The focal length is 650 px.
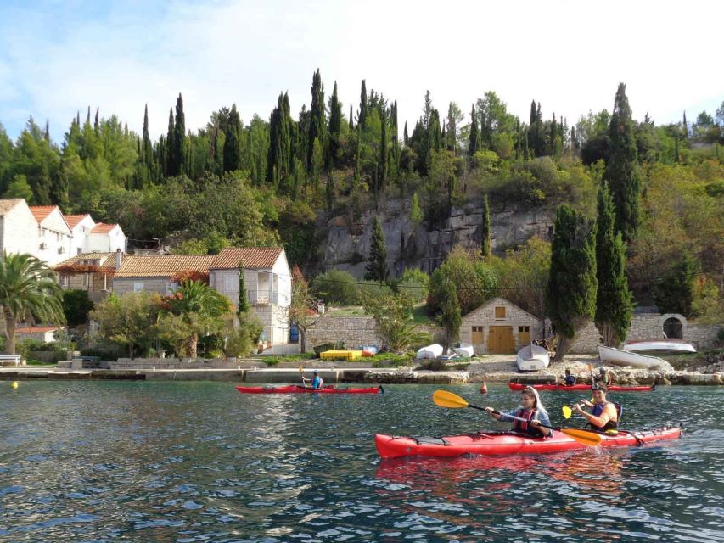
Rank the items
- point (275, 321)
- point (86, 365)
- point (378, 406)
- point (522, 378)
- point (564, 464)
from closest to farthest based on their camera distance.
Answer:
1. point (564, 464)
2. point (378, 406)
3. point (522, 378)
4. point (86, 365)
5. point (275, 321)

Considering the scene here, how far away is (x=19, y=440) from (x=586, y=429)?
16995 mm

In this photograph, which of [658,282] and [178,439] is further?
[658,282]

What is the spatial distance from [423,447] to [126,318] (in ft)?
122

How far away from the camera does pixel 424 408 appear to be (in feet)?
92.2

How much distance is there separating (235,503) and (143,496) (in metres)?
2.01

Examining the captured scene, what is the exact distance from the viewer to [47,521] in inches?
457

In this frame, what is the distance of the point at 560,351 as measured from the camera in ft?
152

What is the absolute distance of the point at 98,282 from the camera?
63.5 meters

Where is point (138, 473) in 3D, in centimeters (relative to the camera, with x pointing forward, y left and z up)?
(1538, 526, -477)

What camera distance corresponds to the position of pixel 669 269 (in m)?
56.5

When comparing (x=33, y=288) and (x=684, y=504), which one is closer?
(x=684, y=504)

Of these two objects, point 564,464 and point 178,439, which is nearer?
point 564,464

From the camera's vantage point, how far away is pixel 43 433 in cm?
2116

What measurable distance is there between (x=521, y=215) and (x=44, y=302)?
5277 centimetres

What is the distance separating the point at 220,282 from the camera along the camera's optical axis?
58156 millimetres

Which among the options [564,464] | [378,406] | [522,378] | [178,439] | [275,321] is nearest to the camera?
[564,464]

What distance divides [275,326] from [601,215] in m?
28.6

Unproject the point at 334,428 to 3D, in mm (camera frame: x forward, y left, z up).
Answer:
(22531, 937, -5402)

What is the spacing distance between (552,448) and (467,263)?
139 feet

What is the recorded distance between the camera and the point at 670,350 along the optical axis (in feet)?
157

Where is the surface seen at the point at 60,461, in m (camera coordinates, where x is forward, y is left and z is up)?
(16.92, 7.81, -4.92)

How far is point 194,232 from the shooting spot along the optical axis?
7869 cm
